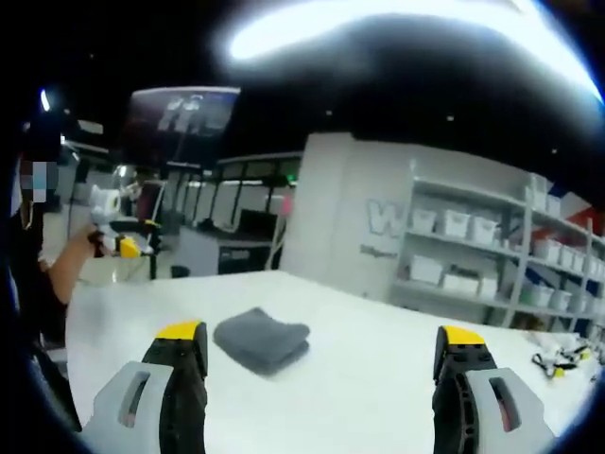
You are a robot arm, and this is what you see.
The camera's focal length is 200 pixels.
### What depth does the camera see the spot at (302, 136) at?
3.44 meters

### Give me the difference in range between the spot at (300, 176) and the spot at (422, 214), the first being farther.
1.07 meters

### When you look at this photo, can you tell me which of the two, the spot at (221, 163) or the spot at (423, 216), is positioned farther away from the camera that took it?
the spot at (221, 163)

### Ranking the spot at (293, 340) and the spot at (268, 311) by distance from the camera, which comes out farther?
the spot at (268, 311)

